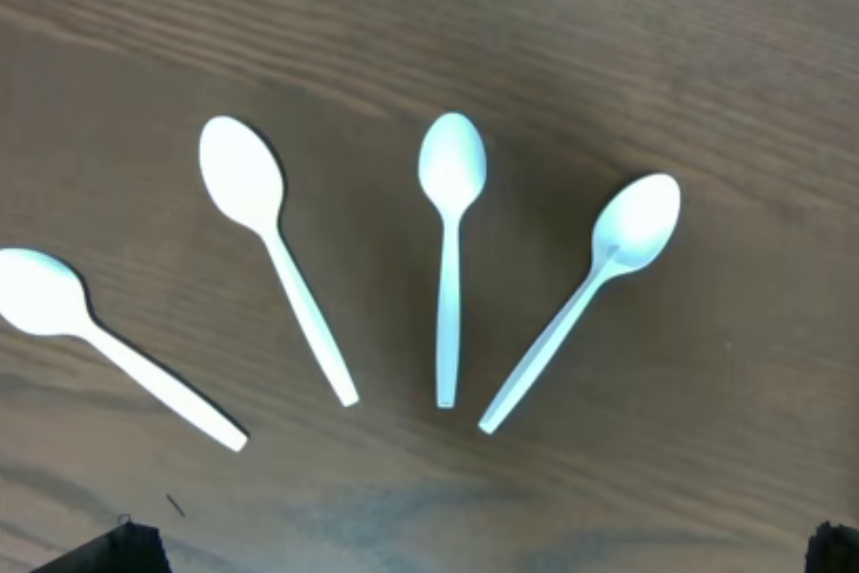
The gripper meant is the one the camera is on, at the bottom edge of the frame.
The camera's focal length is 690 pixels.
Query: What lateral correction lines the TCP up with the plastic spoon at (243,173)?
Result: Left: 4.9 in.
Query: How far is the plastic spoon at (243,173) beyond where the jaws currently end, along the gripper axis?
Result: 11.2 in.
